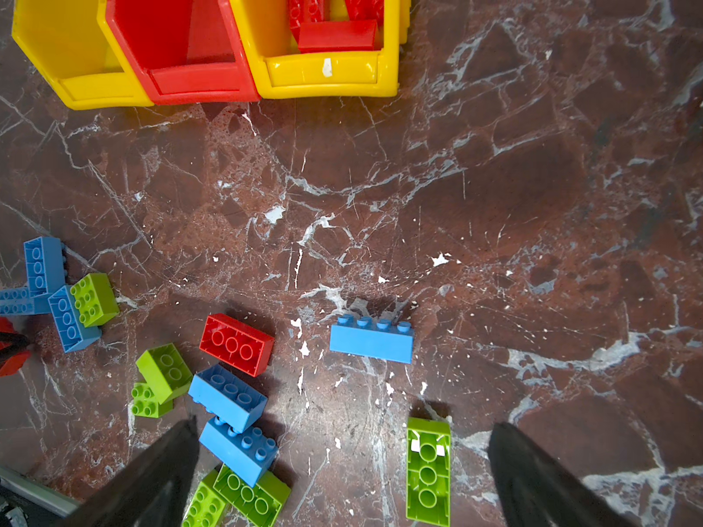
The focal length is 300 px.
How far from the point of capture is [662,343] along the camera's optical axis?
213 mm

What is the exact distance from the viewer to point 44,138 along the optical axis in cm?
36.7

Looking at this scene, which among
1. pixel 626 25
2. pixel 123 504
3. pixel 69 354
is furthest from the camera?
pixel 69 354

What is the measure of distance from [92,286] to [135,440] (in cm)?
16.7

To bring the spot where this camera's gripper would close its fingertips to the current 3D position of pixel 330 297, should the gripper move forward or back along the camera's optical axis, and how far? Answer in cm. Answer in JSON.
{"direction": "forward", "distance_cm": 17.7}

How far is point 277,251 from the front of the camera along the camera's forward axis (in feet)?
0.933

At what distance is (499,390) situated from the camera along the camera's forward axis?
23.6 cm

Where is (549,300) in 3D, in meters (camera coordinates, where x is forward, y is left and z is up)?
(0.230, -0.148, -0.026)

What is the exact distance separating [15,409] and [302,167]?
48.3cm

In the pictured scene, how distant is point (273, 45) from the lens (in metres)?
0.252

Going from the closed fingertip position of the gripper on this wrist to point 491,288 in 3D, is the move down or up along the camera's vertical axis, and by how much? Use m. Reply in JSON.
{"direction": "up", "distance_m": 0.033}

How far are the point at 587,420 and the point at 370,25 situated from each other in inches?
12.55

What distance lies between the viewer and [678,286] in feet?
0.696

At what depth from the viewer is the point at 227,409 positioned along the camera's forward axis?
258mm

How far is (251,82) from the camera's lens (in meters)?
0.250

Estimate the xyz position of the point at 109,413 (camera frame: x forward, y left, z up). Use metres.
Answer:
(0.329, 0.279, -0.162)

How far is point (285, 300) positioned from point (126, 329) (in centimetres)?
20.1

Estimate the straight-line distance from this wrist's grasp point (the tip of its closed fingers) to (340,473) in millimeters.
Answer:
211

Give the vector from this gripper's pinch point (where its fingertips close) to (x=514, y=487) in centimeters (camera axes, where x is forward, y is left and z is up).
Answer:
(-1.0, -5.0, -0.7)

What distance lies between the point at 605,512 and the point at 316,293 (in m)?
0.229

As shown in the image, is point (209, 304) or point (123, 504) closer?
point (123, 504)

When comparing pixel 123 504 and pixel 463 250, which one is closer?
pixel 123 504

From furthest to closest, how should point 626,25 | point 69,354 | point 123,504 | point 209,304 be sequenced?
point 69,354, point 209,304, point 626,25, point 123,504

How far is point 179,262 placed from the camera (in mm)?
311

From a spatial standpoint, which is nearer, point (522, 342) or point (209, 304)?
point (522, 342)

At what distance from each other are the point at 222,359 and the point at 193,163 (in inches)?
7.60

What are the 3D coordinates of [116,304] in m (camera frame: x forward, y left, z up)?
(0.330, 0.271, -0.044)
